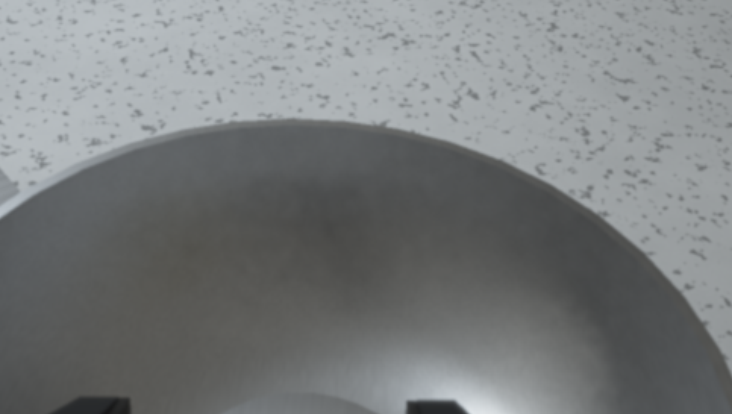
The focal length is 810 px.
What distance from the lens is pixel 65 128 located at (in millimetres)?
299

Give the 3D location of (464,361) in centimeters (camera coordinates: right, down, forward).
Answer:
(2.5, 3.9, 20.9)

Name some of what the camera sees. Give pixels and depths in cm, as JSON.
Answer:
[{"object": "bowl", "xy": [306, 355], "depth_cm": 21.6}]

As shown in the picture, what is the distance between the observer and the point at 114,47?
346 millimetres

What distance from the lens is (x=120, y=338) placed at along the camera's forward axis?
0.20 meters

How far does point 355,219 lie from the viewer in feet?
0.72

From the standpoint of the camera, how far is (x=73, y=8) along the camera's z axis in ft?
1.22

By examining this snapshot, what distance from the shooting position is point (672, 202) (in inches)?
11.43

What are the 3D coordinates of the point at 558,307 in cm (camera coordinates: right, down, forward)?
(4.6, 2.4, 19.9)

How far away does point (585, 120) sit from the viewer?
1.074ft

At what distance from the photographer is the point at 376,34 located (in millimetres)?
372
